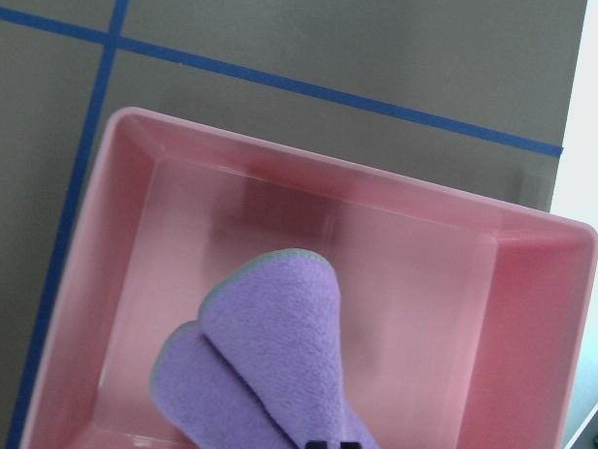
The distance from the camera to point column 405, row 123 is 15.4 inches.
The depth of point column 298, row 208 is 14.8 inches.
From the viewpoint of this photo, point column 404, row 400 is 15.1 inches away.
